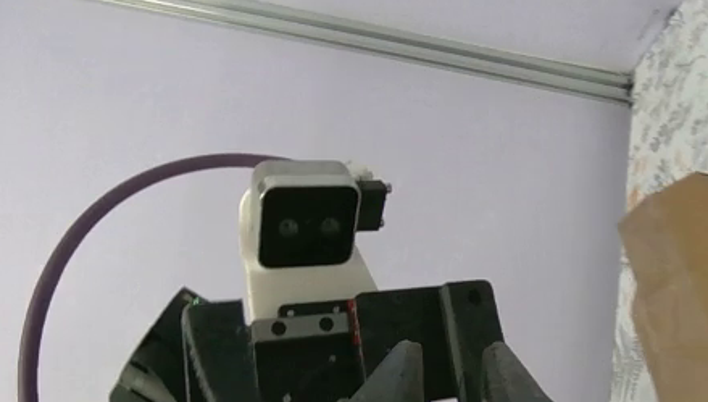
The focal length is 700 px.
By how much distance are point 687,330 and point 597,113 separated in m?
0.75

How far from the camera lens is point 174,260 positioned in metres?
0.89

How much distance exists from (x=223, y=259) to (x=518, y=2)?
0.48 metres

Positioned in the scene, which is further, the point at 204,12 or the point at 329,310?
the point at 204,12

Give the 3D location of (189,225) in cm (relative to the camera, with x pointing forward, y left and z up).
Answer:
(90.8, 20.1, -3.2)

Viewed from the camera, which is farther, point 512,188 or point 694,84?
point 512,188

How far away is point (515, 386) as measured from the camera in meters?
0.11

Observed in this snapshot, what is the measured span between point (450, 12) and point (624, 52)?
0.770 ft

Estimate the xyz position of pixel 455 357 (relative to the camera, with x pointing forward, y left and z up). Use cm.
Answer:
(27.9, -4.2, -6.4)

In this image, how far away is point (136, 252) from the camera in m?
0.90

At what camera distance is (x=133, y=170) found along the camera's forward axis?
935mm

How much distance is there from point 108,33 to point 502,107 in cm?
53.1

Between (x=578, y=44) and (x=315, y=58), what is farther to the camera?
(x=315, y=58)

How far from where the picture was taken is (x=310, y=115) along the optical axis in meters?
0.95

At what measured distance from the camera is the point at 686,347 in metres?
0.25

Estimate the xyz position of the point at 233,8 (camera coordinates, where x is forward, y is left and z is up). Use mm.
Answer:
(979, 154, 250)

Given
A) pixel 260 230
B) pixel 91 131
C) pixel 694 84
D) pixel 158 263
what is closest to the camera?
pixel 260 230

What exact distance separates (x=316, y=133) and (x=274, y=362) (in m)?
0.68

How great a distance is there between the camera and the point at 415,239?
2.942 ft

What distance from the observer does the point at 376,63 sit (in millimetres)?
974

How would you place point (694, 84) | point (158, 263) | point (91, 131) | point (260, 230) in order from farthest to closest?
point (91, 131) > point (158, 263) > point (694, 84) > point (260, 230)

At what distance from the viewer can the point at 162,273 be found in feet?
2.91

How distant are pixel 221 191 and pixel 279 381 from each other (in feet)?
2.16
